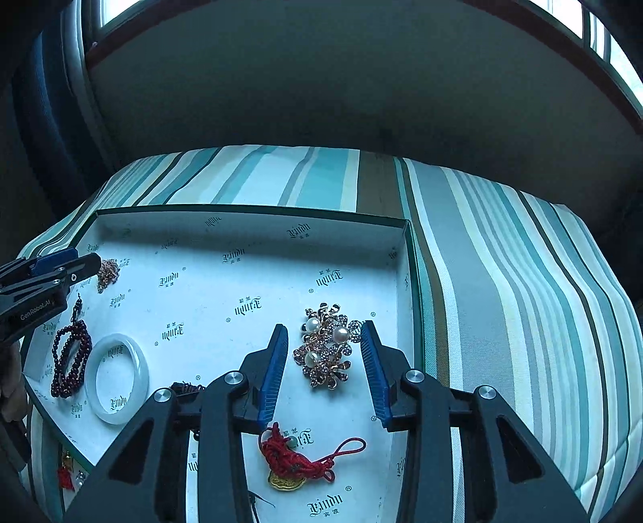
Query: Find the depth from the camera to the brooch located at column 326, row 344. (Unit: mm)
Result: 130
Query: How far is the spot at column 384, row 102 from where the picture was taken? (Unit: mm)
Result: 412
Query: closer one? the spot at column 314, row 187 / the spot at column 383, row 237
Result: spot at column 383, row 237
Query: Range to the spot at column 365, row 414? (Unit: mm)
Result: 118
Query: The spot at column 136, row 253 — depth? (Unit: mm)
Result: 191
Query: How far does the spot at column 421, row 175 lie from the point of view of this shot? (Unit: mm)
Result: 295
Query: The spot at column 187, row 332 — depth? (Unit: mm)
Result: 147
